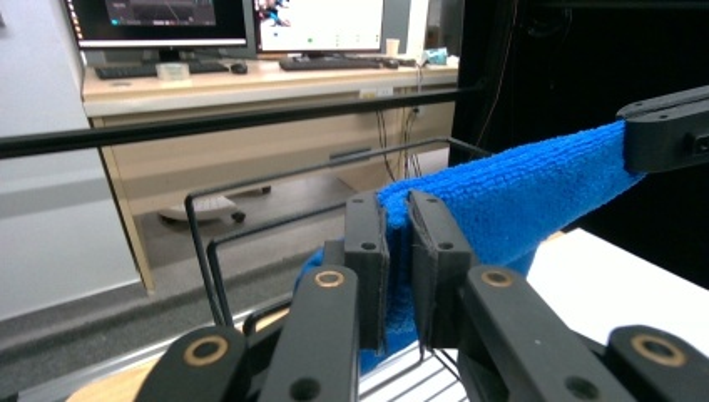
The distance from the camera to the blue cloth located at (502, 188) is 0.12 metres.
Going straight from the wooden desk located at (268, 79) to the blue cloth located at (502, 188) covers 1.33 metres.
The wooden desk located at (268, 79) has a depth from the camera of 1.32 metres.
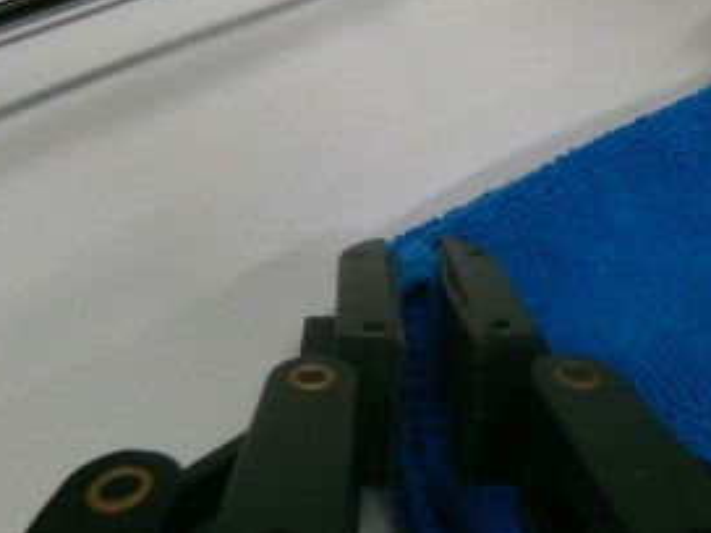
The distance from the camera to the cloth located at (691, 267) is 0.10 metres.
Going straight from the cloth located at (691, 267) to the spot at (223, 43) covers 0.12 metres.
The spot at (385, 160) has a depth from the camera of 0.13 metres.
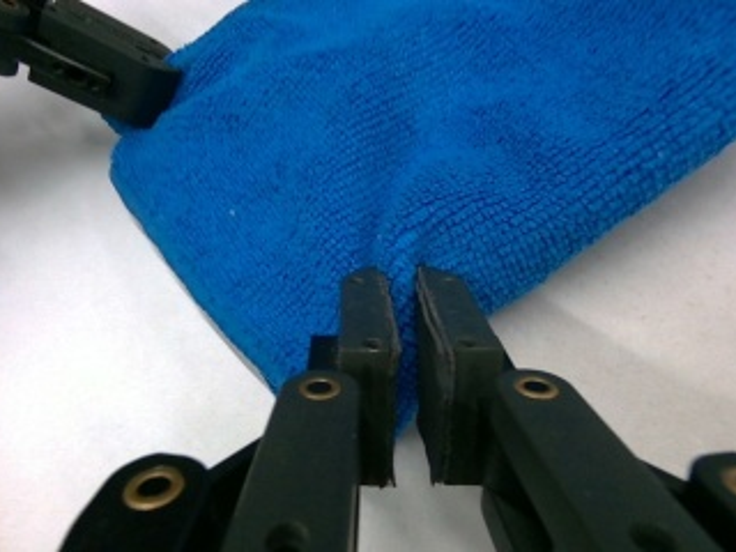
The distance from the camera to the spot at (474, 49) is 0.13 metres.
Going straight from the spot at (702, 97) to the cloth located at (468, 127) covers 0.04 metres.
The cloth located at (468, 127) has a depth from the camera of 0.11 metres.
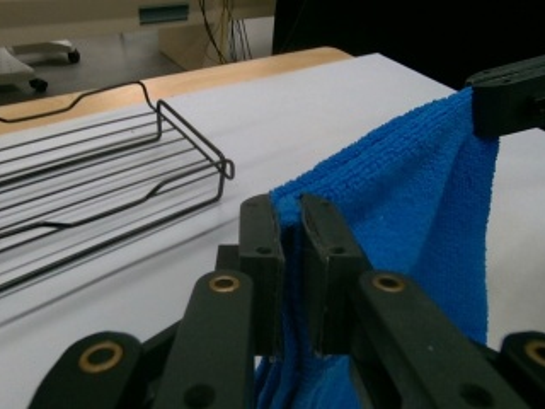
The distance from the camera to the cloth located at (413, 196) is 0.13 metres.
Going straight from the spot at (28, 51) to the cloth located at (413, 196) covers 2.14 metres.
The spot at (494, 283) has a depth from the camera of 0.29 metres.
